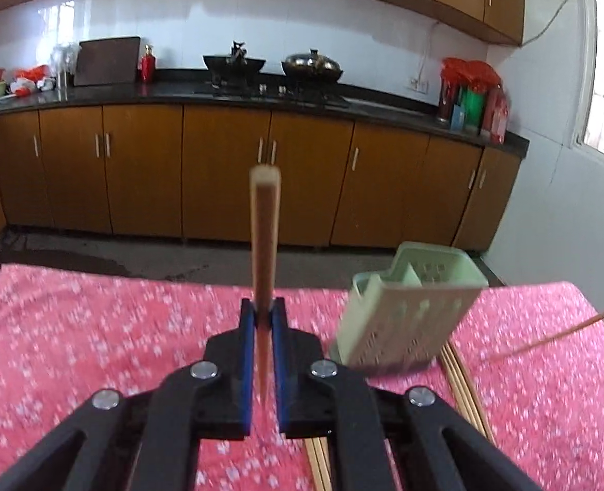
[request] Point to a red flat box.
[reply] I can't answer that: there isn't a red flat box in the photo.
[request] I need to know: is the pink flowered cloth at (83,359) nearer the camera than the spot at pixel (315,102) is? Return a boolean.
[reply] True
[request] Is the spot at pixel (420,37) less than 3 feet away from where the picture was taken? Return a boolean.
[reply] False
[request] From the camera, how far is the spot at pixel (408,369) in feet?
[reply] About 1.1 feet.
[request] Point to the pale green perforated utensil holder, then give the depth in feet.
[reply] (405,312), 0.9 feet
